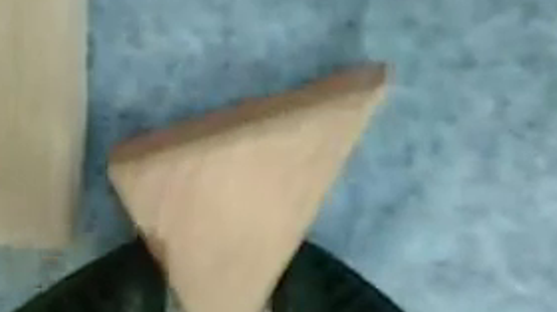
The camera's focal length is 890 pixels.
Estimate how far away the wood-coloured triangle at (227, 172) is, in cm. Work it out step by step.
Actual size: about 2.1 cm
Edges: (156, 131), (313, 221)
Apparent size = sqrt((313 - 156)^2 + (221 - 131)^2) = 181 px
Distance = focal length * actual size / apparent size = 890 * 2.1 / 181 = 10.3 cm
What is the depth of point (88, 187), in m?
0.116
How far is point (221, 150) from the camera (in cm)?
10.2
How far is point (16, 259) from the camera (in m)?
0.120
